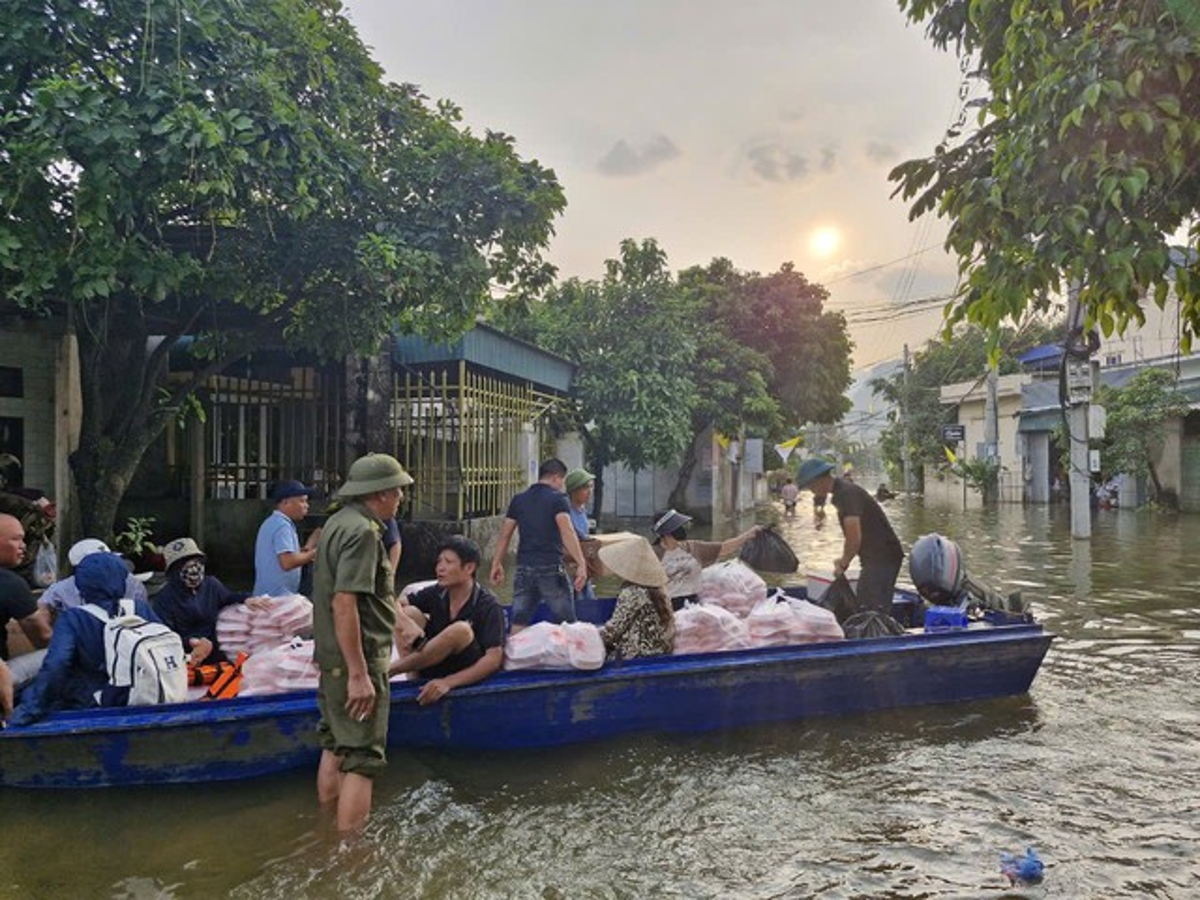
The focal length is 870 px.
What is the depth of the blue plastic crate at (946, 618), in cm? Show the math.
Edge pixels: (924, 618), (968, 618)
Real size ~ 32.4 cm
Size in the image = 968 - 924 = 44 px
Distance from the camera = focal length * real size / size in the image = 870 * 32.4 / 44 = 640.6 cm
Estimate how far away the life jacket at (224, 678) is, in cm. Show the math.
Edge pixels: (242, 652), (218, 699)
Real size ~ 30.7 cm
Size in the image = sqrt((242 - 218)**2 + (699 - 652)**2) = 53 px
Distance from the camera = focal length * real size / size in the image = 870 * 30.7 / 53 = 503.9 cm
